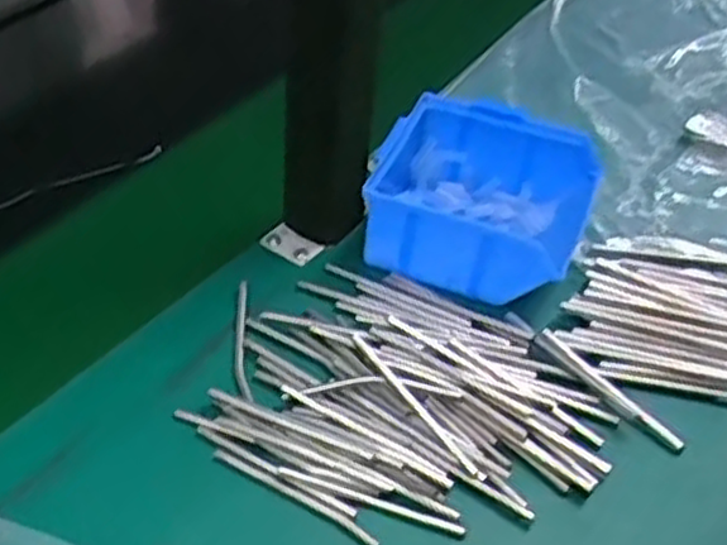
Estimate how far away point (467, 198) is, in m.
0.564
